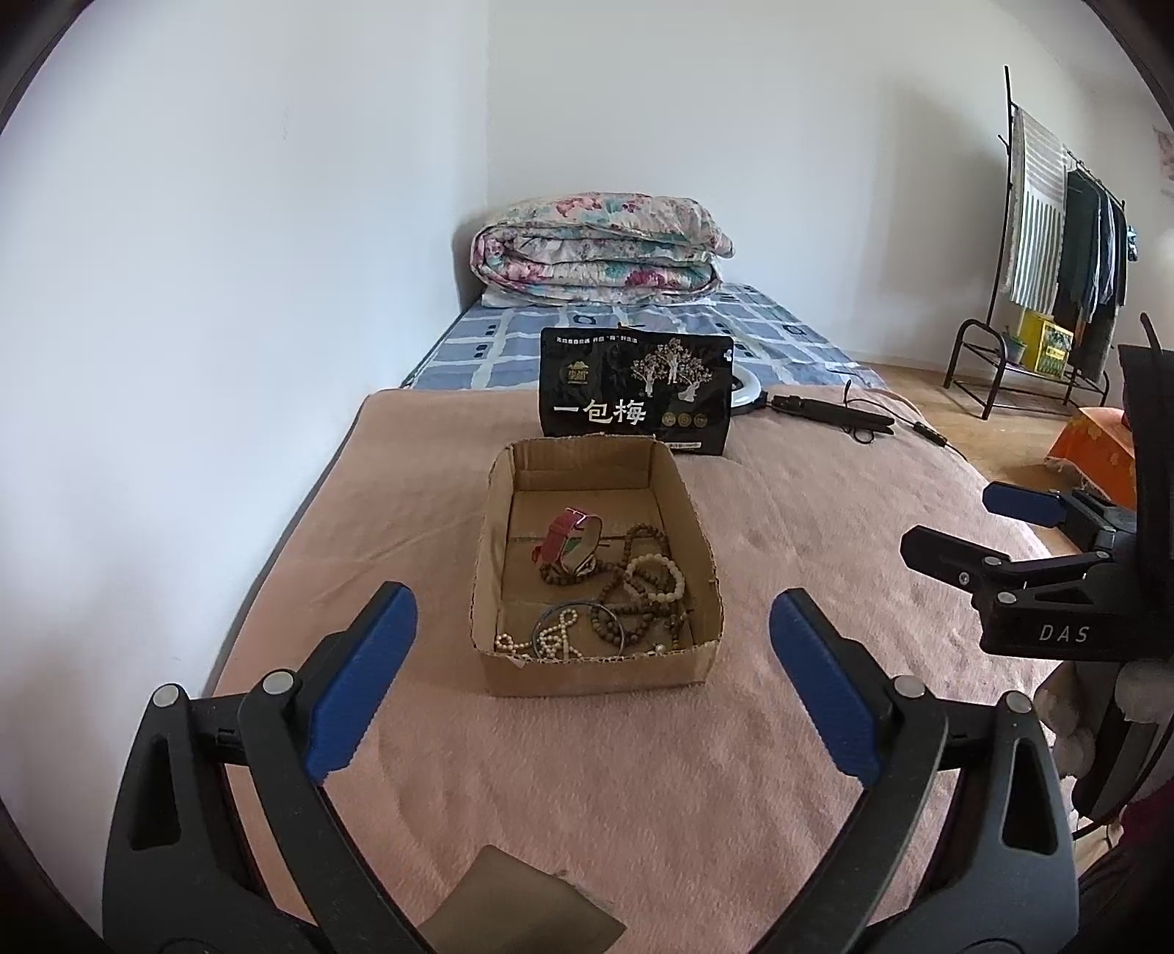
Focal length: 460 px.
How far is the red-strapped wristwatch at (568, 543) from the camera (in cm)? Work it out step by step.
Actual size ≈ 5.0 cm
Edge pixels: (554, 564), (589, 513)
Size in pixels = √((589 - 554)² + (564 - 513)²) = 62 px
Depth = focal length × actual size / size in pixels = 460 × 5.0 / 62 = 37.1 cm
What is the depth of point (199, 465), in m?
0.296
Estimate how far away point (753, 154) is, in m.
1.369
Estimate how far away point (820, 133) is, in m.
1.287
